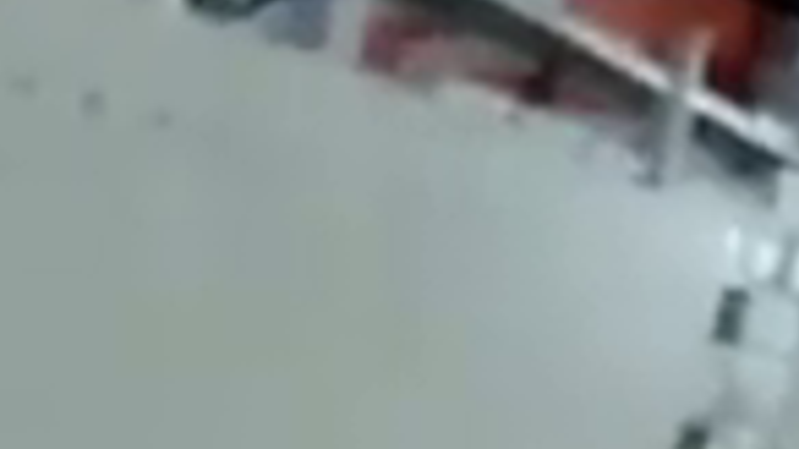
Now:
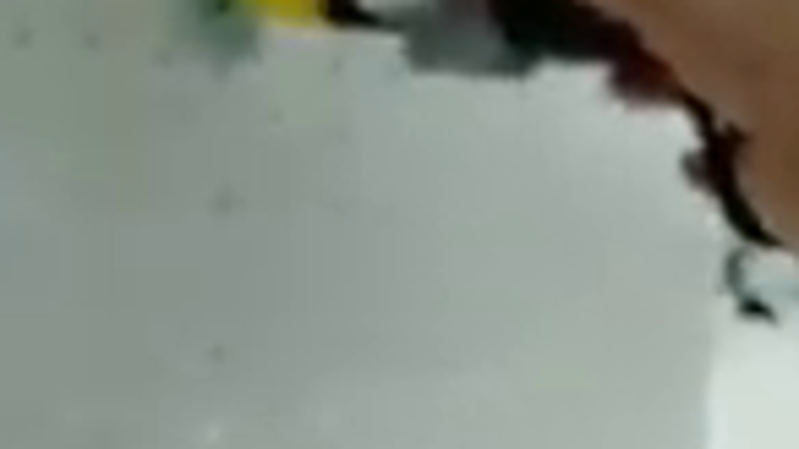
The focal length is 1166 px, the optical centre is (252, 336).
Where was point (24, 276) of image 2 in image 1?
[16, 384]
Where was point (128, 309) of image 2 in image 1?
[102, 430]
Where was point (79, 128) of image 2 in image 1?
[94, 262]
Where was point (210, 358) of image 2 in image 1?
out of view
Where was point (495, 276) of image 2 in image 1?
out of view
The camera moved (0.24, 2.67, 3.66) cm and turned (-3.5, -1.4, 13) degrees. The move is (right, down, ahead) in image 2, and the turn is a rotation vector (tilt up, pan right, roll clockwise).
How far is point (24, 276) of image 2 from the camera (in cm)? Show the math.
Same point in image 1: (16, 384)
Lens distortion: small
Without the rotation = (16, 384) rotated by (3.5, 1.4, -13) degrees = (54, 362)
Shift in y = 362 - 276 = 86 px
Pixels from centre = 362 - 336 = 26 px
Depth = (focal length * move down - pixels from centre * move ahead) / shift = (1166 * 2.67 - 26 * 3.66) / 86 = (3113.22 - 95.16) / 86 = 3018.06 / 86 = 35.1 cm
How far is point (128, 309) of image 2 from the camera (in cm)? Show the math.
Same point in image 1: (102, 430)
Lens distortion: small
Without the rotation = (102, 430) rotated by (3.5, 1.4, -13) degrees = (148, 387)
Shift in y = 387 - 309 = 78 px
Pixels from centre = 387 - 336 = 51 px
Depth = (focal length * move down - pixels from centre * move ahead) / shift = (1166 * 2.67 - 51 * 3.66) / 78 = (3113.22 - 186.66) / 78 = 2926.56 / 78 = 37.5 cm
